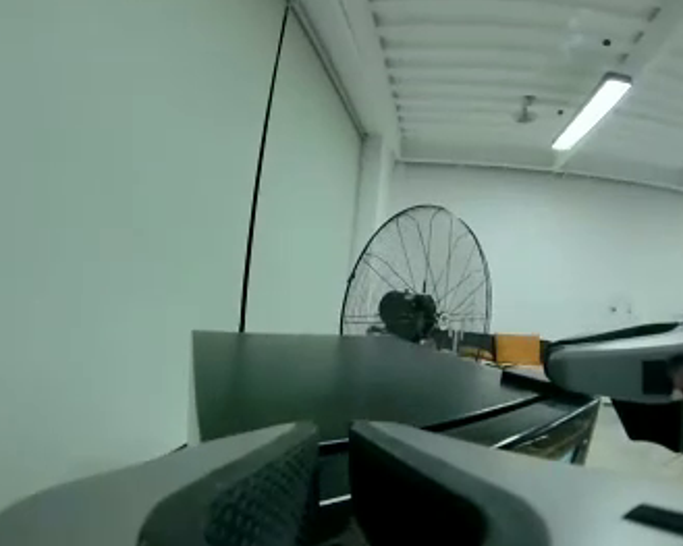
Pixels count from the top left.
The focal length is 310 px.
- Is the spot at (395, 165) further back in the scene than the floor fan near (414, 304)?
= Yes
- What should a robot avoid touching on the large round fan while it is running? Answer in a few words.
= Its blades and wire guard.
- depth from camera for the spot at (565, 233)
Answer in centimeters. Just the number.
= 316
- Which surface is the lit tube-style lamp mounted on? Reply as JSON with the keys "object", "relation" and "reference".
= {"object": "lit lamp", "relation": "on", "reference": "ceiling"}
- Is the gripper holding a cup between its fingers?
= No, there is no cup between the gripper's fingers.
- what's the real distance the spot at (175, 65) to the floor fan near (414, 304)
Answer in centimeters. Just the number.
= 110
